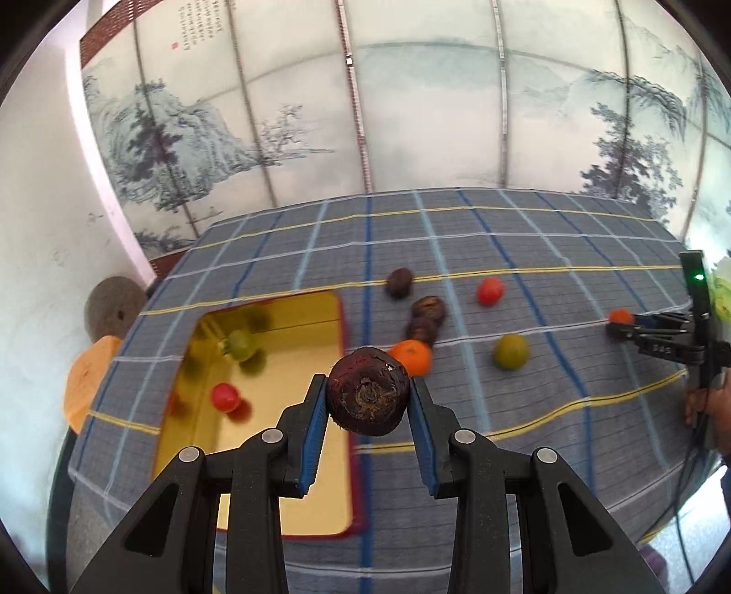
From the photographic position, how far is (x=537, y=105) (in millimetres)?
610

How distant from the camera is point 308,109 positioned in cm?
78.6

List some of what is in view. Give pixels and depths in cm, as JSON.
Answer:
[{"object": "rectangular tray", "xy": [292, 320], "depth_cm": 31.9}]

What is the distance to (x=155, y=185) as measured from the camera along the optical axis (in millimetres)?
1032

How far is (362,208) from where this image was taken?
1.831ft

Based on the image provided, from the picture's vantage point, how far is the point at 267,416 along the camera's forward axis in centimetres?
24.8

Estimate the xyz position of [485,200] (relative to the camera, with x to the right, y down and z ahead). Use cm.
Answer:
(25.7, -23.5, 53.5)

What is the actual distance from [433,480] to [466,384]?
20.1cm

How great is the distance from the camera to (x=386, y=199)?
58.2 centimetres

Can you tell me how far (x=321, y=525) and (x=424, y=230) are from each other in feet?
1.45

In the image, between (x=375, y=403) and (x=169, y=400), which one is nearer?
(x=375, y=403)

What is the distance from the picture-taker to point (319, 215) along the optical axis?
0.56 metres

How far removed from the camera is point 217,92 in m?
0.78

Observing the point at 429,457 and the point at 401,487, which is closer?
the point at 429,457

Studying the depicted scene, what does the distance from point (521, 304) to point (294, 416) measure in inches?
12.31

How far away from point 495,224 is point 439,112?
544 mm

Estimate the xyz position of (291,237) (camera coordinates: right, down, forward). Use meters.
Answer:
(-0.141, -0.137, 0.507)

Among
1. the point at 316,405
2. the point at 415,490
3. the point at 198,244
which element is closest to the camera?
the point at 316,405
